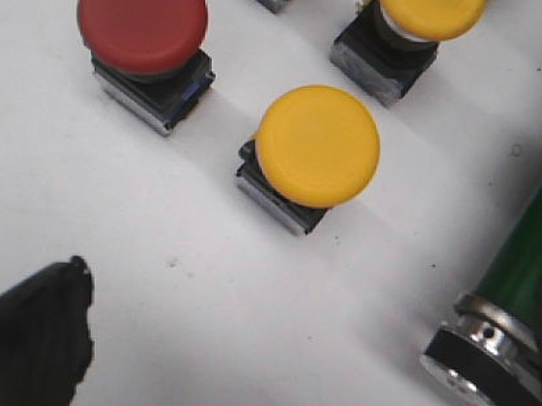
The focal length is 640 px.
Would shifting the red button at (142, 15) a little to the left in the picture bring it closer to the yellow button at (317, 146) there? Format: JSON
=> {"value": "no"}
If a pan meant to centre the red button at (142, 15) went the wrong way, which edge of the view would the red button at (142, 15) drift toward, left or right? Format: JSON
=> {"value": "left"}
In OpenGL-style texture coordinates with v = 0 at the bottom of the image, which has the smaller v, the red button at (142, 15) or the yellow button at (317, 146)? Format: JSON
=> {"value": "the yellow button"}
